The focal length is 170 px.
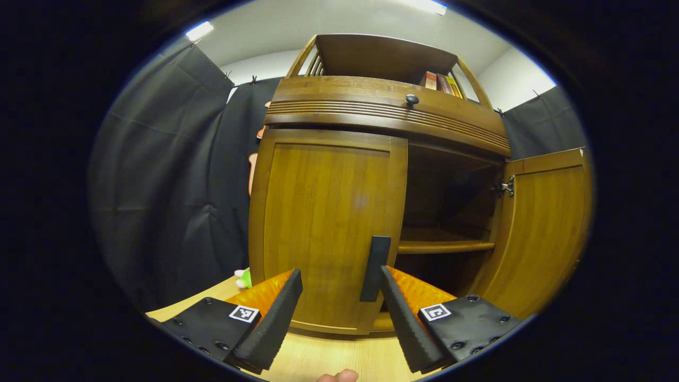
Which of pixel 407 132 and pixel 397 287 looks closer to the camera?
pixel 397 287

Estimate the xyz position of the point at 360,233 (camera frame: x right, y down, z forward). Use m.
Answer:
(0.038, 0.080, 0.289)

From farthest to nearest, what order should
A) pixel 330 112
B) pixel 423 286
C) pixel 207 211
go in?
pixel 207 211 → pixel 330 112 → pixel 423 286

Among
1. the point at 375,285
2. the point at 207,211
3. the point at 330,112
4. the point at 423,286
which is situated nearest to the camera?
the point at 423,286

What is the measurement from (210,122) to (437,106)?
3.557 feet

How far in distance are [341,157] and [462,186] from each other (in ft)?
1.445

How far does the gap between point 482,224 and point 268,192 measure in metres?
0.512

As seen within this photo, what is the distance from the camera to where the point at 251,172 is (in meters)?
0.798

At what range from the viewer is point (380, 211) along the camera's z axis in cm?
28.7

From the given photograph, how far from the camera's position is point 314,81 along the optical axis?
0.294 meters

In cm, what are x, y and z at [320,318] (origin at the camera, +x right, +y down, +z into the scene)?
(-4.3, 33.2, 29.2)

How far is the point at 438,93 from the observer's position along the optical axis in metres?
0.270

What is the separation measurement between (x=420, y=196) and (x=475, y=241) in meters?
0.328

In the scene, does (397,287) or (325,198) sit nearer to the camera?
(397,287)

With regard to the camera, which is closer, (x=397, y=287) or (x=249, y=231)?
(x=397, y=287)

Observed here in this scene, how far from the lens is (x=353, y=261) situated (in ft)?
0.948

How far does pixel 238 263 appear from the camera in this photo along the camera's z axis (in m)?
0.832

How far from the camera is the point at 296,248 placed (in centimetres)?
29.6

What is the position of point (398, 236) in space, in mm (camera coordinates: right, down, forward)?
(108, 89, 282)

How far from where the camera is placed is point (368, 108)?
0.275 metres

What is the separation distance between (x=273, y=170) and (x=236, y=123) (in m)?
0.850

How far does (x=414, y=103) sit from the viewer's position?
0.259m

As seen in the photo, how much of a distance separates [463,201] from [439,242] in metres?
0.248
